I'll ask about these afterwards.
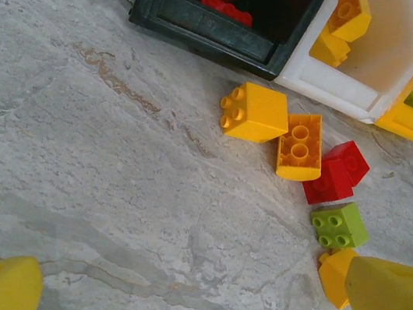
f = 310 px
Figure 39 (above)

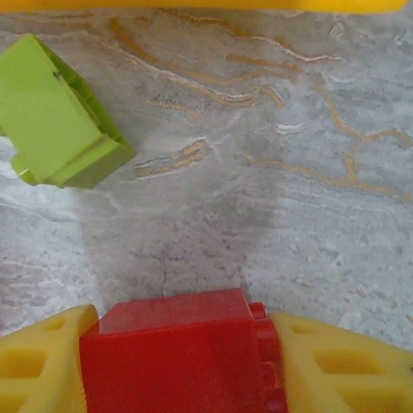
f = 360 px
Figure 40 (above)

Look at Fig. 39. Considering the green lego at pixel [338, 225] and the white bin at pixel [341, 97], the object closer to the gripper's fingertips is the green lego.
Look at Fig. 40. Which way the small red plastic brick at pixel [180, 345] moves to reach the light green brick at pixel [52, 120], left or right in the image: left.
